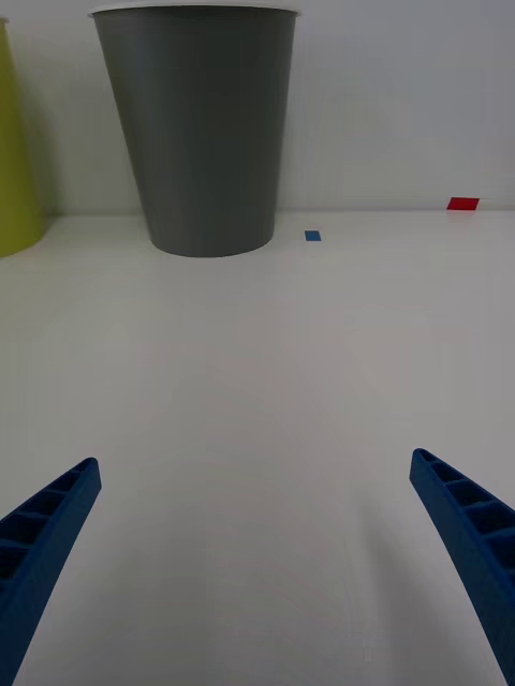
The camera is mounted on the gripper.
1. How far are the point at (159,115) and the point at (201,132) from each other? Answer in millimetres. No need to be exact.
Measured in 3D, the distance from the point at (159,115) to the point at (201,132) is 41 millimetres.
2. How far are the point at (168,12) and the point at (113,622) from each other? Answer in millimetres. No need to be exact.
Measured in 3D, the distance from the point at (168,12) to the point at (113,622) is 419 millimetres.
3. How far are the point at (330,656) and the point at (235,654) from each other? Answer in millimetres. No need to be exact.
Measured in 3D, the distance from the point at (330,656) to the point at (235,654) is 36 millimetres.
